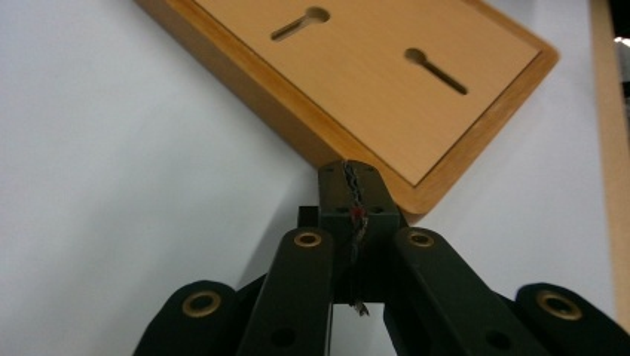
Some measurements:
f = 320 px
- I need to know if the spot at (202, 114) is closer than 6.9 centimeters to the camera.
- no
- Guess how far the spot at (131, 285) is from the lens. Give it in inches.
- It's roughly 3.9 inches from the lens.
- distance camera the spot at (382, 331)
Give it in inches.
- 4.0 inches, roughly.
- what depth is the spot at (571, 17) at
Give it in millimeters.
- It's roughly 203 millimeters from the lens.
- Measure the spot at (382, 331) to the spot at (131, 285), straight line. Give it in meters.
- Estimated: 0.080 meters.
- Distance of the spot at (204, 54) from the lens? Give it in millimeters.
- Looks like 139 millimeters.
